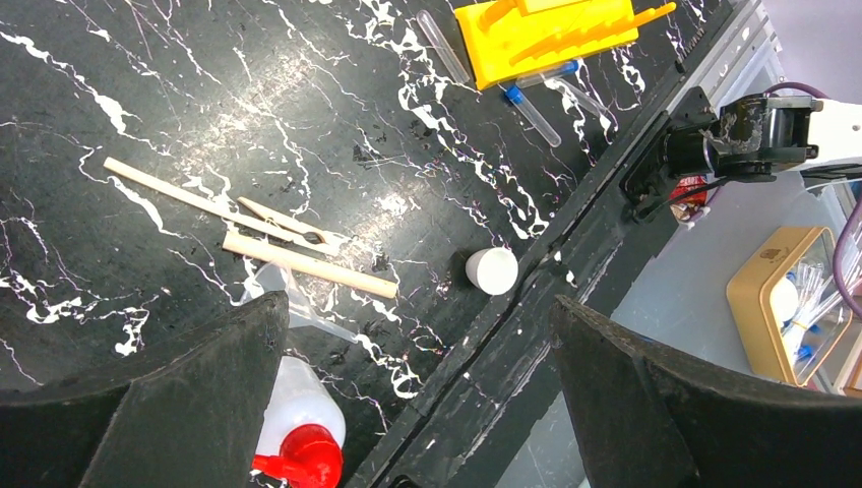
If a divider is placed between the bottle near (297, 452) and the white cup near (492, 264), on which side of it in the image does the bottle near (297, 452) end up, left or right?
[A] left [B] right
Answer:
[A] left
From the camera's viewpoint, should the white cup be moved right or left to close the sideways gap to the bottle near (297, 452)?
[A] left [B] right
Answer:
[A] left
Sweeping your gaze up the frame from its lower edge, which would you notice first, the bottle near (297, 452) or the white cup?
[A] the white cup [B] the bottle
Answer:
[B] the bottle
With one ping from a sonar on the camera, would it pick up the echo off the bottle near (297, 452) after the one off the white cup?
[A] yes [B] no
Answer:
[B] no
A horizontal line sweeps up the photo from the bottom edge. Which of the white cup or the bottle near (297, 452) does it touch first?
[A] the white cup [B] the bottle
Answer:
[B] the bottle
